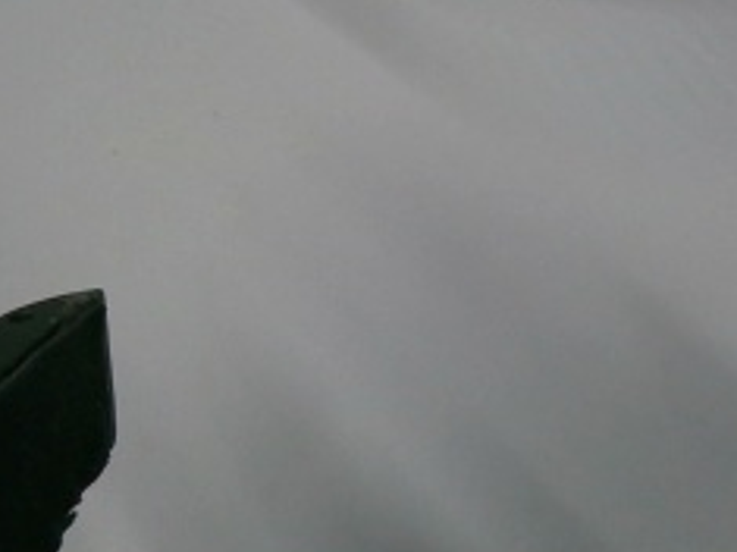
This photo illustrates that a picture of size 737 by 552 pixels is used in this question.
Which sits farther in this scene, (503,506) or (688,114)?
(688,114)

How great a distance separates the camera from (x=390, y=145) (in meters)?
0.19

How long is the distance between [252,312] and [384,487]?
54 millimetres

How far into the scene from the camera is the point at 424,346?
157 mm

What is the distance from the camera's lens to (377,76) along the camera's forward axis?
209 millimetres

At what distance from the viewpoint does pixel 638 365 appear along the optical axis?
150mm

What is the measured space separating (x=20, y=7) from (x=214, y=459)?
197mm

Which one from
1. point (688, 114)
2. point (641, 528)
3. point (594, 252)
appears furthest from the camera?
point (688, 114)

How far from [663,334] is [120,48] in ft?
0.63

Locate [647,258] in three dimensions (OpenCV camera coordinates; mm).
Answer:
(68, -4, 164)

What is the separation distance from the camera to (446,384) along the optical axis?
0.498 ft

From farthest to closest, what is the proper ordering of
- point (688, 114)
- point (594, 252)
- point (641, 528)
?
point (688, 114) → point (594, 252) → point (641, 528)

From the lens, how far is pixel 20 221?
0.627 feet

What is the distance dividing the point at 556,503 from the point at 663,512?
0.02 meters

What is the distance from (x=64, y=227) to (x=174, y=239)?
1.29 inches

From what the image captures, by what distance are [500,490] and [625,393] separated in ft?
0.12

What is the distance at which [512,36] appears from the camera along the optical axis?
213mm

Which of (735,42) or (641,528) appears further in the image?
(735,42)

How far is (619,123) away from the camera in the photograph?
18.9cm

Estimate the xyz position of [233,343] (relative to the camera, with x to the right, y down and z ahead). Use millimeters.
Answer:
(-32, 16, 163)

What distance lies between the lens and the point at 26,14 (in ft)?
0.81

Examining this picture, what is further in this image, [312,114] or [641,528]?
[312,114]

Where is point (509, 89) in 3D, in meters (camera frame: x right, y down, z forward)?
(0.042, -0.055, 0.200)
